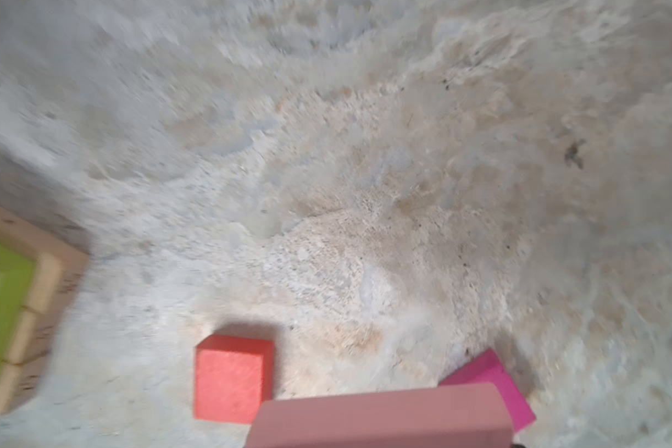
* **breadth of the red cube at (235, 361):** 31 mm
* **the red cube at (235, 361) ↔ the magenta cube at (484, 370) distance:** 103 mm
